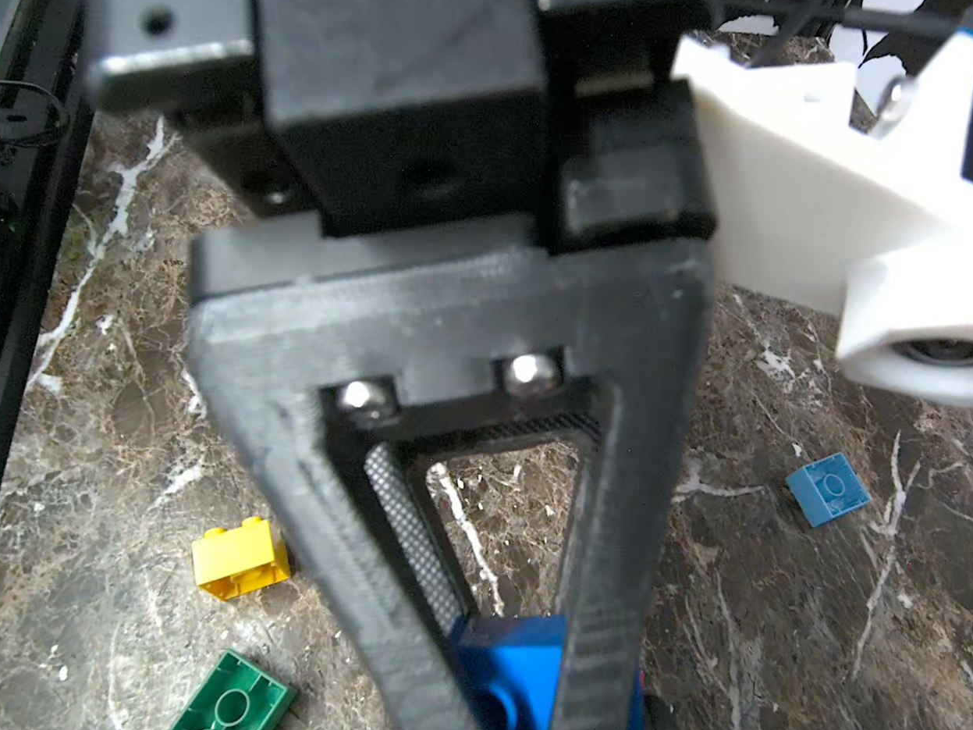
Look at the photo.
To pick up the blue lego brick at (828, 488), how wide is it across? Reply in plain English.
About 39 millimetres, judging by the image.
